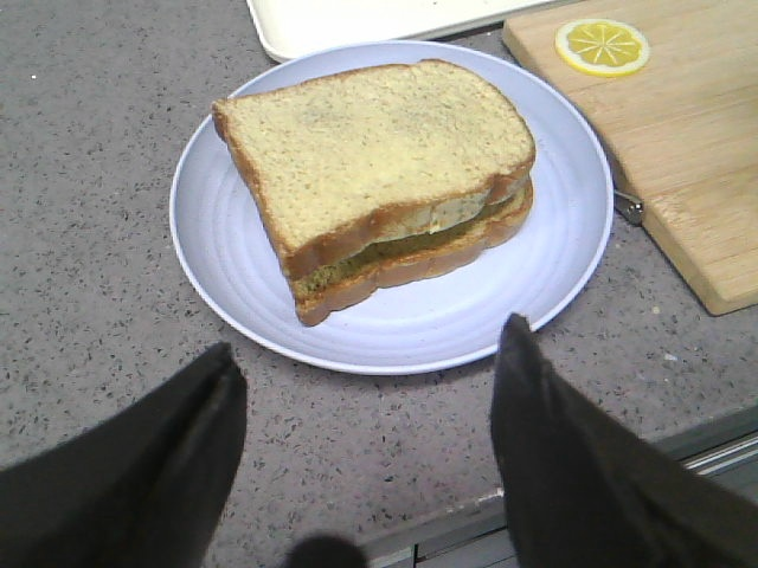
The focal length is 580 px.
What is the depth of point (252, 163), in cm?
26.9
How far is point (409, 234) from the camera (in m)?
0.265
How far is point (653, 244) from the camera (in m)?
0.306
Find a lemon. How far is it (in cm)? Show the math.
Position in the image: (598, 46)
Edges: (556, 47), (649, 47)
Span in the image = 649 - 556 = 93 px
Physical span: about 5.8 cm
Distance from the camera = focal length * physical span / span in the image = 580 * 5.8 / 93 = 36.2 cm
